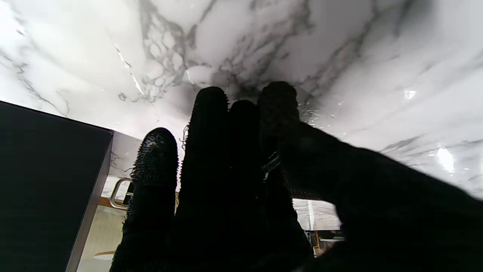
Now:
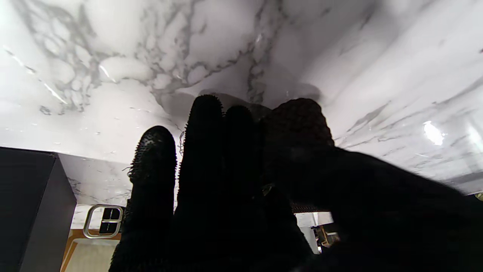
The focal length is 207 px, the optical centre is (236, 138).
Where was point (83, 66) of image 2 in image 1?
[172, 68]
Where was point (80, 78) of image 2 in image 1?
[165, 77]
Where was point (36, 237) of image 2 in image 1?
[89, 202]
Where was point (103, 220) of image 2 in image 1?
[127, 192]
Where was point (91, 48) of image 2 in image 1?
[185, 57]
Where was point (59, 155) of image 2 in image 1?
[115, 132]
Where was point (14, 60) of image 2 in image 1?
[118, 56]
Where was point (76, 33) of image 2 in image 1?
[180, 44]
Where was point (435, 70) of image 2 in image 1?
[475, 115]
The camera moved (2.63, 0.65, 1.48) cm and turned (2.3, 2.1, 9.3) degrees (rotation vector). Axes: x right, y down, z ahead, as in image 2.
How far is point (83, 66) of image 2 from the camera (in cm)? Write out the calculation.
Match in image 1: (172, 68)
Lens distortion: small
Corrected for the turn = (172, 68) rotated by (-2.3, -2.1, -9.3) degrees = (155, 88)
Shift in x = 155 - 83 = 72 px
Pixels from centre = 155 - 236 = -81 px
Depth = (focal length * move right - pixels from centre * move ahead) / shift = (207 * 2.63 - (-81) * 1.48) / 72 = (544.41 - (-119.88)) / 72 = 664.29 / 72 = 9.2 cm
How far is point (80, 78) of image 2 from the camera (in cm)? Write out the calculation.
Match in image 1: (165, 77)
Lens distortion: small
Corrected for the turn = (165, 77) rotated by (-2.3, -2.1, -9.3) degrees = (149, 98)
Shift in x = 149 - 80 = 69 px
Pixels from centre = 149 - 236 = -87 px
Depth = (focal length * move right - pixels from centre * move ahead) / shift = (207 * 2.63 - (-87) * 1.48) / 69 = (544.41 - (-128.76)) / 69 = 673.17 / 69 = 9.8 cm
